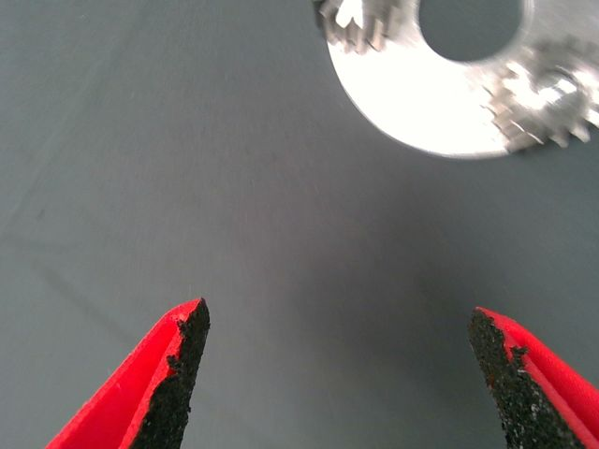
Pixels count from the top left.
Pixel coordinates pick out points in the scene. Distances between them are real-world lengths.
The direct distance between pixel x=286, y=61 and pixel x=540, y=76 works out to 118 millimetres.
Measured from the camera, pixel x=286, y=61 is 182 millimetres away.
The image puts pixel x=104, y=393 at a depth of 64 millimetres.
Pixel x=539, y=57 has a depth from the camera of 163 millimetres.
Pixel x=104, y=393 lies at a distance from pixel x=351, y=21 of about 176 millimetres.
